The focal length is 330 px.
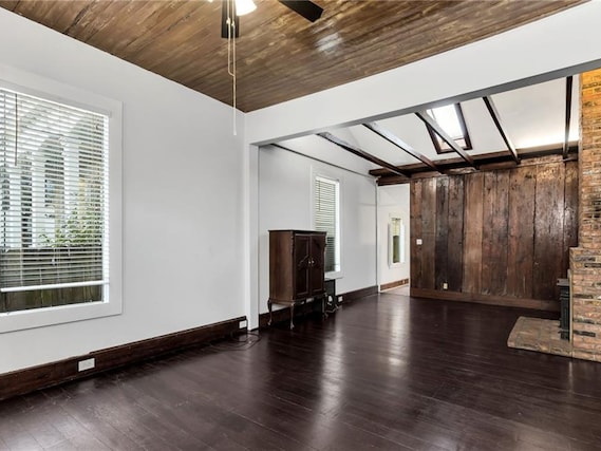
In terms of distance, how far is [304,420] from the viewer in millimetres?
2469

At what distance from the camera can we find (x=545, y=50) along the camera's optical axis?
102 inches

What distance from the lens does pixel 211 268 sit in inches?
175

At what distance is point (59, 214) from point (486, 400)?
411 cm

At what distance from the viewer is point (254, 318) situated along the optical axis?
4931 mm

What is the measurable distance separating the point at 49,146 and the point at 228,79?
193cm

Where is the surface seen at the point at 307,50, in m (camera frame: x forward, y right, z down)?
(3.21, 0.07, -1.69)

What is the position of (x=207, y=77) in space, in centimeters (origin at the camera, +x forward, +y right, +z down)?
(391, -108, -172)

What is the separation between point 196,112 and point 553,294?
695 centimetres

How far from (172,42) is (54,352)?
10.0 feet

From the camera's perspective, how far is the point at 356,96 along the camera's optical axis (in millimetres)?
3727

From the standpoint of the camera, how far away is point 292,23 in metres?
2.81

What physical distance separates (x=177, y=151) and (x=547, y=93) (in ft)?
18.1

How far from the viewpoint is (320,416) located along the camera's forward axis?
8.28ft

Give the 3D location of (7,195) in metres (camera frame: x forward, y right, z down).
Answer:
(2.88, -2.44, -0.25)

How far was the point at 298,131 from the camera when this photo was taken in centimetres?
430

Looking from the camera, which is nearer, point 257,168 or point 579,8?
point 579,8

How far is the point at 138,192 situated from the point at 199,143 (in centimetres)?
104

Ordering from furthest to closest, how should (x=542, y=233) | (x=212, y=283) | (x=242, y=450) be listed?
(x=542, y=233)
(x=212, y=283)
(x=242, y=450)

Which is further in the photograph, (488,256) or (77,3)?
(488,256)

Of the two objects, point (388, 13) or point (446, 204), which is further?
point (446, 204)

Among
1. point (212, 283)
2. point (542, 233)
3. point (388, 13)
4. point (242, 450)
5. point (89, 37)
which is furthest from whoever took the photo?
point (542, 233)

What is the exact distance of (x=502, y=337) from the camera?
4.48 m
